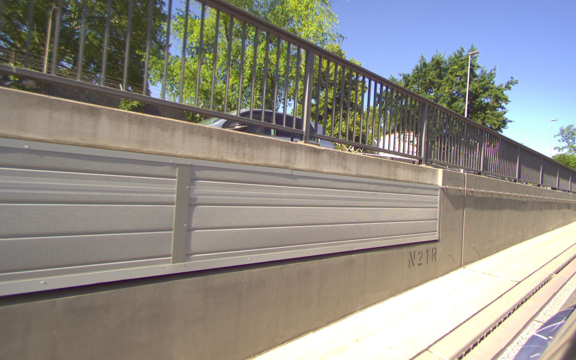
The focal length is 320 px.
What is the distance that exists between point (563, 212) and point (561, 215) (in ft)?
1.39

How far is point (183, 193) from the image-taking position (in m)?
2.18

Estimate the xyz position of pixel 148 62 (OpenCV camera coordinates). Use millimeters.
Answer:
(-913, -740, 2076)

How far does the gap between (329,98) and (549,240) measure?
301 inches

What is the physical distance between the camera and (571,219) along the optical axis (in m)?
11.4

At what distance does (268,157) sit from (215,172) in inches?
21.9

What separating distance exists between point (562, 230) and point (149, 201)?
11719 mm

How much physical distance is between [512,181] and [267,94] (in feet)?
21.1

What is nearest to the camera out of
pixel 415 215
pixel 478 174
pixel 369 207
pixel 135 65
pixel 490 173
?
pixel 135 65

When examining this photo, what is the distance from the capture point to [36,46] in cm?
176

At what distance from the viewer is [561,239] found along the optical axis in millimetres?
8091

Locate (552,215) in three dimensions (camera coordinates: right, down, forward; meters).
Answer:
(7.84, 1.00, 9.46)

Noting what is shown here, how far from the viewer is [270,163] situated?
108 inches

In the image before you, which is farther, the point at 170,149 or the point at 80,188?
the point at 170,149

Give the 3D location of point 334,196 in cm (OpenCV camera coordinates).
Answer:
(46, 16, 321)

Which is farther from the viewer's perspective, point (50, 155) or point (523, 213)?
point (523, 213)

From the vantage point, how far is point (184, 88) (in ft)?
7.82

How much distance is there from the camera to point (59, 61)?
6.19 feet

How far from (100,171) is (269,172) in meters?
1.23

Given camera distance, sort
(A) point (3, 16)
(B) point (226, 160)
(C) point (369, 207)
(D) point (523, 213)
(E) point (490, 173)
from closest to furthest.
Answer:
1. (A) point (3, 16)
2. (B) point (226, 160)
3. (C) point (369, 207)
4. (E) point (490, 173)
5. (D) point (523, 213)

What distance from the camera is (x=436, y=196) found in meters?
4.64

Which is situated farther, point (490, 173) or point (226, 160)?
point (490, 173)

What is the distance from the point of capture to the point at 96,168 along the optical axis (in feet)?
6.05
